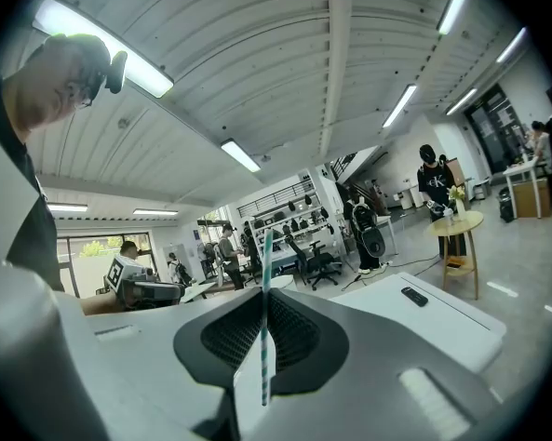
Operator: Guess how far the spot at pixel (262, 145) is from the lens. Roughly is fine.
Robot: 2.6 m
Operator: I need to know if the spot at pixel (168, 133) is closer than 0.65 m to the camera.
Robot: no
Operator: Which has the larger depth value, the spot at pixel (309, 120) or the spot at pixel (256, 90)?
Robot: the spot at pixel (309, 120)
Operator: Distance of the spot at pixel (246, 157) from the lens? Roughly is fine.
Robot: 2.2 m
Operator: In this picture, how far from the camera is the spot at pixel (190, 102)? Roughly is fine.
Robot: 1.2 m
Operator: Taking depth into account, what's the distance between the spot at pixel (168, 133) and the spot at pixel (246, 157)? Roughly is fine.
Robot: 1.2 m
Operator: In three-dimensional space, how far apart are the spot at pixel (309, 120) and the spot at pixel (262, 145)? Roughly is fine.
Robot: 1.0 m
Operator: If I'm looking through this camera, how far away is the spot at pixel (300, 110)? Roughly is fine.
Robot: 1.9 m
